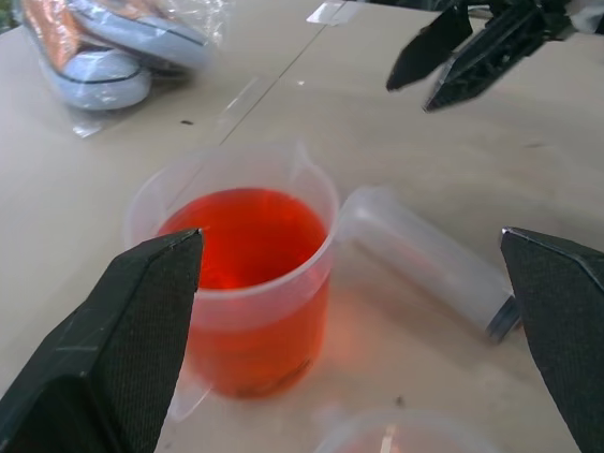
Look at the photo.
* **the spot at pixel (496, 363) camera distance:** 229 mm
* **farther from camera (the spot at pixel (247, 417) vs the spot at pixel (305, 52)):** the spot at pixel (305, 52)
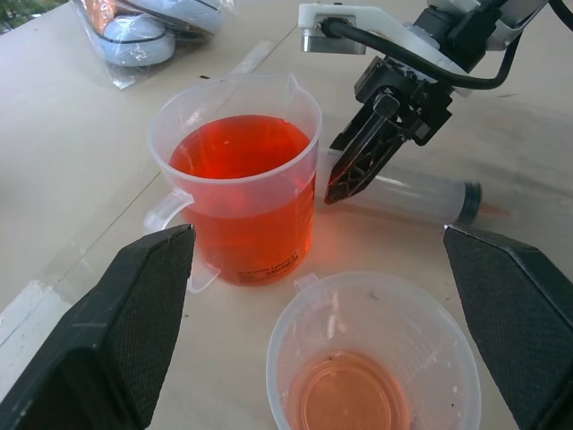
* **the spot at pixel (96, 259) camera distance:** 243 mm
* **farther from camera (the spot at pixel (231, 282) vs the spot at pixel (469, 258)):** the spot at pixel (231, 282)
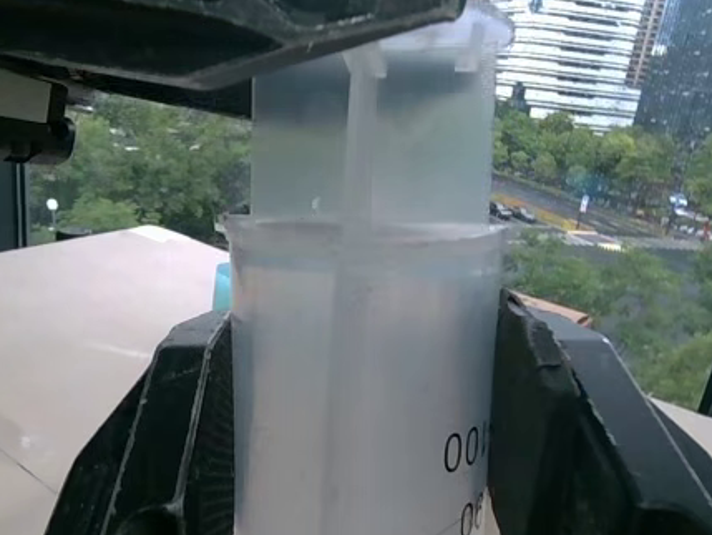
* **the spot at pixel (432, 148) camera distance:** 86 mm
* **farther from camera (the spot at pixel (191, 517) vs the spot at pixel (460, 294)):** the spot at pixel (460, 294)
